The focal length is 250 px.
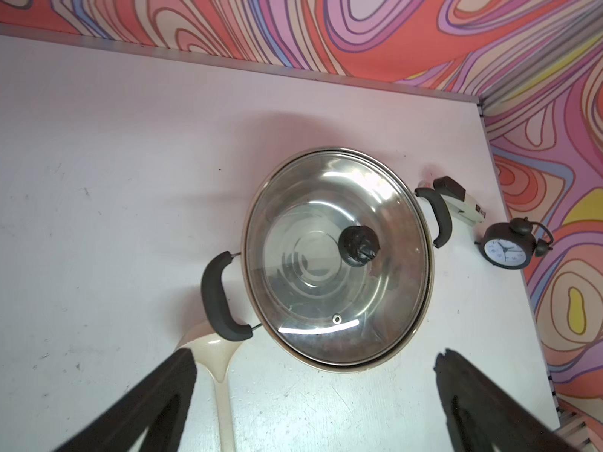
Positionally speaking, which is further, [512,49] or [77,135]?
[512,49]

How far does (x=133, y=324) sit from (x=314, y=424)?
282mm

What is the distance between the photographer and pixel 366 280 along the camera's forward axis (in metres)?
0.438

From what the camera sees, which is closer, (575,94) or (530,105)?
(575,94)

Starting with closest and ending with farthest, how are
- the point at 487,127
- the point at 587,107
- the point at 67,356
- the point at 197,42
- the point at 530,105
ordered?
the point at 67,356 → the point at 197,42 → the point at 587,107 → the point at 530,105 → the point at 487,127

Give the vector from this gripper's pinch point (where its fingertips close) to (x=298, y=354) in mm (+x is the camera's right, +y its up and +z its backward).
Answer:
(-8, -78, -173)

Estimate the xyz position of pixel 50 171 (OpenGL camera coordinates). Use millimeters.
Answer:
(-322, 66, -345)

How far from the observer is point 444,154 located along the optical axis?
565 mm

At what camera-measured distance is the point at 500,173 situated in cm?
66.2

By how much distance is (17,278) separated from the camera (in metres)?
0.316

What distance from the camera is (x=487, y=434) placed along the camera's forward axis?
0.221 ft

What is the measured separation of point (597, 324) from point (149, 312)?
82.6 cm

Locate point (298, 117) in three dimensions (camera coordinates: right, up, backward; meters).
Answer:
(-0.004, 0.191, -0.471)

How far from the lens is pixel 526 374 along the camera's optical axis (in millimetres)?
503

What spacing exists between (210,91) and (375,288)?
0.419 metres

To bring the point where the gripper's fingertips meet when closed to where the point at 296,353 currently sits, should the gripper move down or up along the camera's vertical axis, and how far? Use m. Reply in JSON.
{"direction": "down", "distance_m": 0.076}

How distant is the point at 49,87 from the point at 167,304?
1.055 ft

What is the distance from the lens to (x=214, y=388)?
13.72 inches

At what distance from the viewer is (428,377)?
1.442 ft

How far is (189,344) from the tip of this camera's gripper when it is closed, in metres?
0.308

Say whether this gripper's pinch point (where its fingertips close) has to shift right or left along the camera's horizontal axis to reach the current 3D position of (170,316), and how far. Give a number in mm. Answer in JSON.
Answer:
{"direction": "left", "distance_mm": 179}

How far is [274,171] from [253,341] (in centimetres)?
23.1

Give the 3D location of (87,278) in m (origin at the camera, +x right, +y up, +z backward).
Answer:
(-0.266, -0.061, -0.334)

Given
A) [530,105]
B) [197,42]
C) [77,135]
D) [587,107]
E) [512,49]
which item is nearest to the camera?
[77,135]

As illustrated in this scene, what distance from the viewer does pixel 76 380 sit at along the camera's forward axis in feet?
1.029

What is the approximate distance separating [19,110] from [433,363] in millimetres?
721

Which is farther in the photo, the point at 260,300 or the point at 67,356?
the point at 67,356
